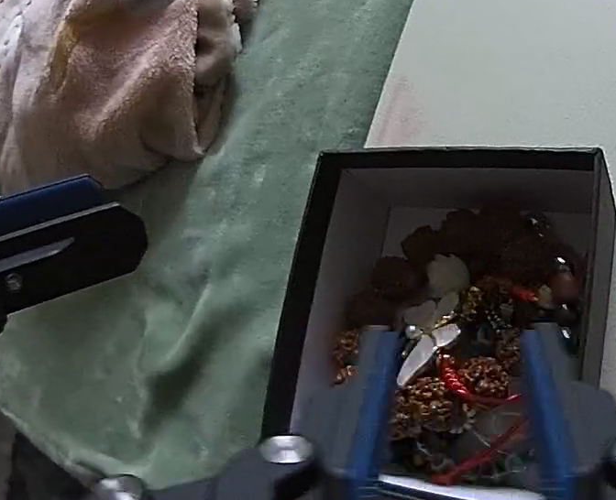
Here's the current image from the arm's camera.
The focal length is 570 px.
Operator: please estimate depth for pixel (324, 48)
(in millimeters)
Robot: Pixel (324, 48) sits about 316 millimeters away.
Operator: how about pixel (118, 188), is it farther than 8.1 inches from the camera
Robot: Yes
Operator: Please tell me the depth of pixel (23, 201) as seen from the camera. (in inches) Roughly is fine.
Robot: Looks like 8 inches.
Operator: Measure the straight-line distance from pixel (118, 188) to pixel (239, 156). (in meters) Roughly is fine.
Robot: I'd say 0.12 meters.
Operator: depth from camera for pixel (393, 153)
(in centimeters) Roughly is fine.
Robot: Approximately 20 centimeters.
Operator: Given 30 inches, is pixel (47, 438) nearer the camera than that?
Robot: Yes
